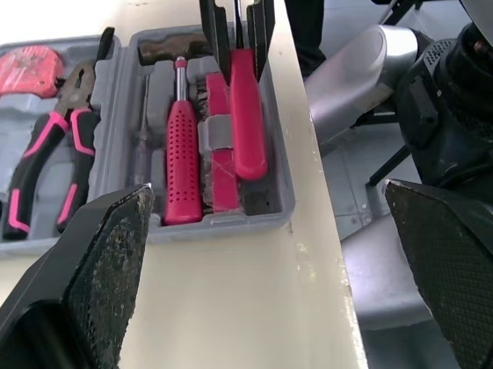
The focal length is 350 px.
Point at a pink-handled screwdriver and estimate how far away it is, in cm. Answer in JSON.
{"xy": [183, 208], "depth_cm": 21.2}
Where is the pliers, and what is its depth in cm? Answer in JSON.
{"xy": [72, 113], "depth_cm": 25.4}
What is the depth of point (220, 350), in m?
0.184
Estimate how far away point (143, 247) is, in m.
0.095
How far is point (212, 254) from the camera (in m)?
0.211
